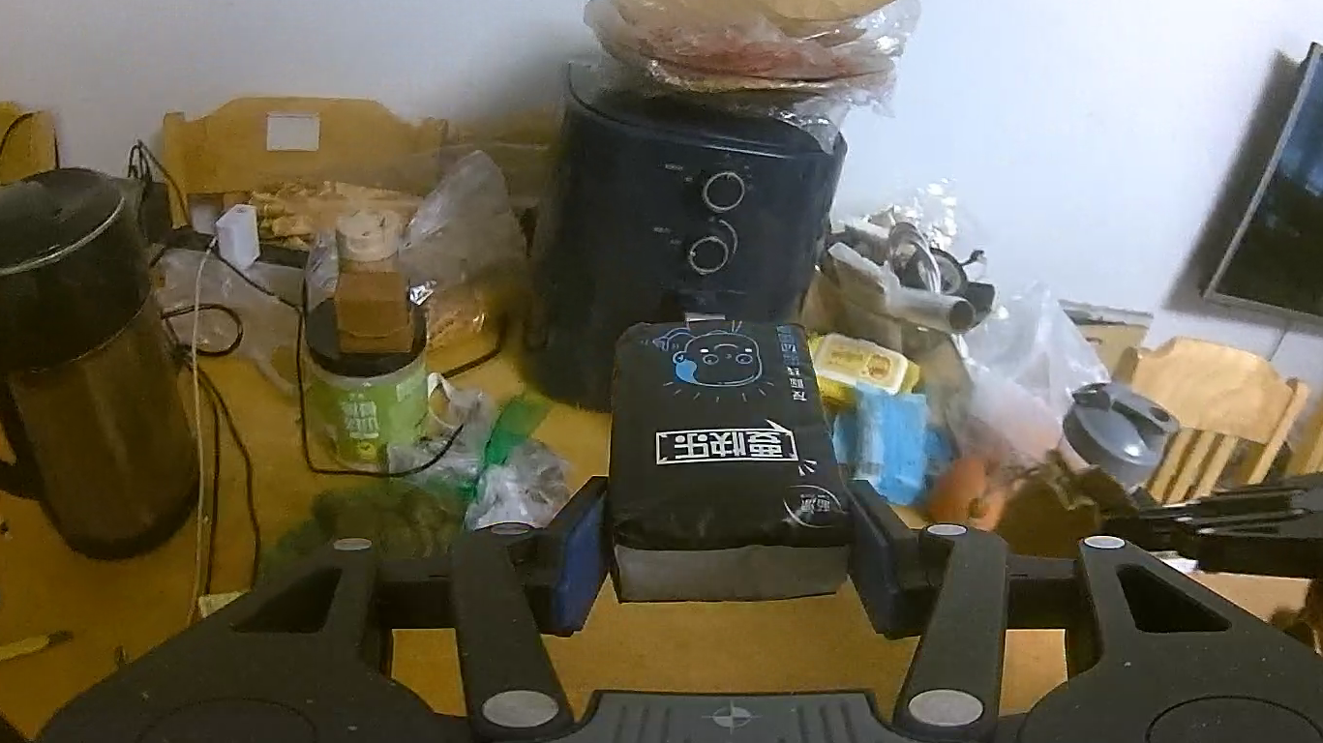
Q1. Relative to the black tissue pack @ (728,499), is the black air fryer @ (675,207) up or down in the image?
A1. Up.

Q2. Is the black air fryer @ (675,207) farther from or closer to the camera than the black tissue pack @ (728,499)? State which.
A2. Farther.

Q3. From this view, does the black tissue pack @ (728,499) appear narrower than 3 inches?
A3. Yes.

